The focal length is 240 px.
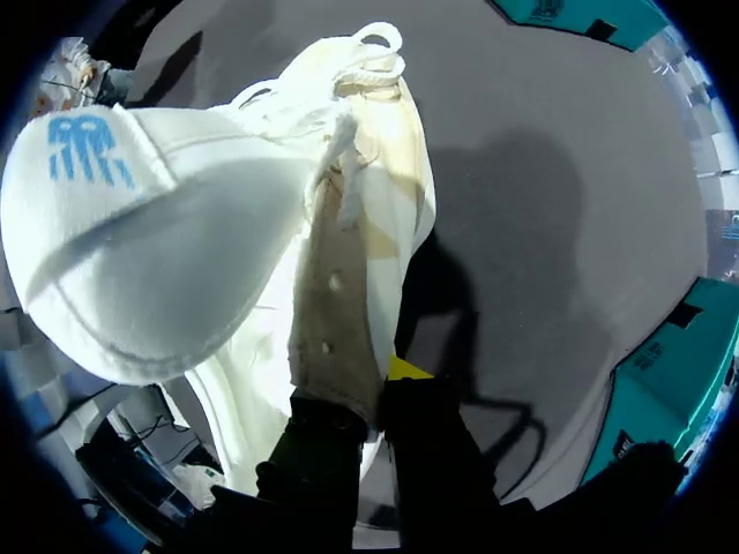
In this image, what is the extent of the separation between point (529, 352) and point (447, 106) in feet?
0.70

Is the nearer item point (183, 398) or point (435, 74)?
point (435, 74)

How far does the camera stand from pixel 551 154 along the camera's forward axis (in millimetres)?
146

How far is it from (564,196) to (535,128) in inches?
2.41

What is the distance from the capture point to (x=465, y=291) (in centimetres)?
17.1

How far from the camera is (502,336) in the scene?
0.17 metres

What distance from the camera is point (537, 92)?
0.452 feet

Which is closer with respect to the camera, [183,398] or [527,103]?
[527,103]

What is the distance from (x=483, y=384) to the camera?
6.99 inches

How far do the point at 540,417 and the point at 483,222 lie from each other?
0.21 meters

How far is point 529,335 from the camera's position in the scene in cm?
16.7

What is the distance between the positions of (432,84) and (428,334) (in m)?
0.20

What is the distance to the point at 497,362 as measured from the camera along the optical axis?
0.17 meters

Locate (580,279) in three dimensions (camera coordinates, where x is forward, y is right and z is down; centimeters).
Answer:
(15.4, 17.9, 1.1)

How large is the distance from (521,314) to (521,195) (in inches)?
3.65

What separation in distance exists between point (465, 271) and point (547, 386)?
0.486 feet

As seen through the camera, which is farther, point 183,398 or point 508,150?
point 183,398

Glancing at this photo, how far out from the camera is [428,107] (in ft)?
0.52

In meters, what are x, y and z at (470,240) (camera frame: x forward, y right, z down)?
(0.166, 0.071, -0.019)

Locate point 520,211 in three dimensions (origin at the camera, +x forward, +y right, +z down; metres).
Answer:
(0.157, 0.112, -0.041)

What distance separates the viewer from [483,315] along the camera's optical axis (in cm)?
17.1
